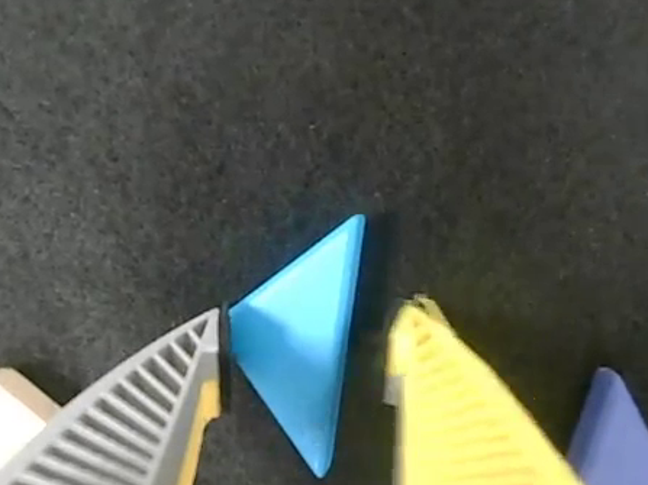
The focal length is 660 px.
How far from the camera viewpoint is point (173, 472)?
0.09 metres

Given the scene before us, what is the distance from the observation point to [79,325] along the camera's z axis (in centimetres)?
12.6

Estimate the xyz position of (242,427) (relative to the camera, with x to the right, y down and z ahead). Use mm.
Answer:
(-16, 36, 126)

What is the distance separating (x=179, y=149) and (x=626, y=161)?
3.24 inches

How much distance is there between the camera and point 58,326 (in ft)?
0.41

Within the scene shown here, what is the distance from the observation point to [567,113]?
125mm

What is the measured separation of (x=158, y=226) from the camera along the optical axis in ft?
0.41

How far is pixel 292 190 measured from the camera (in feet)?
0.41

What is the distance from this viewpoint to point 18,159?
0.12 metres

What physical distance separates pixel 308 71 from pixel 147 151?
1.36 inches

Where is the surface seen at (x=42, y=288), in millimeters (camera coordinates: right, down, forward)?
(-55, 9, 125)

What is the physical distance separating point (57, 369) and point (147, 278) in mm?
25

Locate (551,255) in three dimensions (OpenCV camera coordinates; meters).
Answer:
(0.041, 0.002, 0.125)

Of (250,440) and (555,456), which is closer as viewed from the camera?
(555,456)

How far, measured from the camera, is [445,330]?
113 mm

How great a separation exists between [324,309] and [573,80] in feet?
0.20

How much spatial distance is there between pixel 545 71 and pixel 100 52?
8.4cm

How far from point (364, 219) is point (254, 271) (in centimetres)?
2.3

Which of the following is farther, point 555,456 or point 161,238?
point 161,238

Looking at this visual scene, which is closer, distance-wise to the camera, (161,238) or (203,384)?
(203,384)

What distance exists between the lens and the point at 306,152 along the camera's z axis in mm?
125
